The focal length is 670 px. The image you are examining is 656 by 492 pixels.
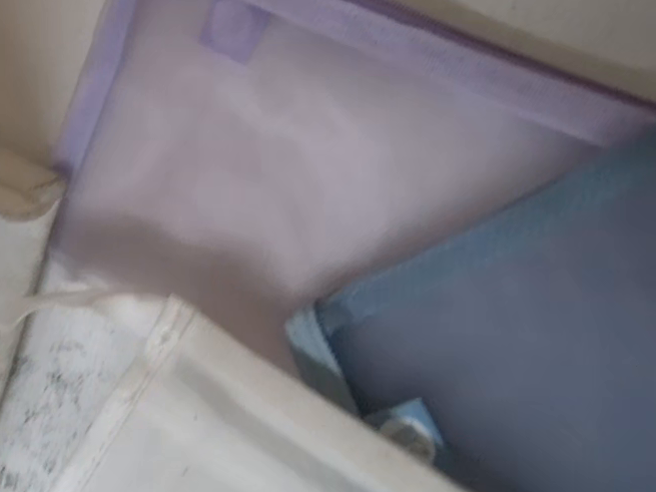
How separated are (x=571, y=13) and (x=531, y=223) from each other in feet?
0.166

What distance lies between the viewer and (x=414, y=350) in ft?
0.669

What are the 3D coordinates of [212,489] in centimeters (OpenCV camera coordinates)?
(-3.7, 7.4, 21.6)

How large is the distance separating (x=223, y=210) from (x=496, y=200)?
7.6 cm

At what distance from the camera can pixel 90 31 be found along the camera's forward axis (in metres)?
0.236

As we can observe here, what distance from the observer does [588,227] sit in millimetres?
197

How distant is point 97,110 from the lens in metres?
0.233

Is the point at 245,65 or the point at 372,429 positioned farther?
the point at 245,65

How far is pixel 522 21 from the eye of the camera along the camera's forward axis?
0.679 ft

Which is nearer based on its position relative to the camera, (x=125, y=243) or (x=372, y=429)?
(x=372, y=429)

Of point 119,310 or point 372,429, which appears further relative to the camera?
point 119,310

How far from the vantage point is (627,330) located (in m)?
0.195

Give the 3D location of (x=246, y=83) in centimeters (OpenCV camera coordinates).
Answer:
(-2.7, -4.8, 22.1)

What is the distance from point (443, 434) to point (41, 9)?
7.66 inches

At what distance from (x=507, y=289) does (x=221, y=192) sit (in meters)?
0.085

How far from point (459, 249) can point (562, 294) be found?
26 millimetres

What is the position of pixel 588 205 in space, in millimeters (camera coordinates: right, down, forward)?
(60, -8, 197)

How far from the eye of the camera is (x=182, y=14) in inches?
8.96

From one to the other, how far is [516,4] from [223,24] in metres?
0.082

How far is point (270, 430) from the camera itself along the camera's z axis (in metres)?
0.211

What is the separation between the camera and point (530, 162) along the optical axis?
0.203 metres
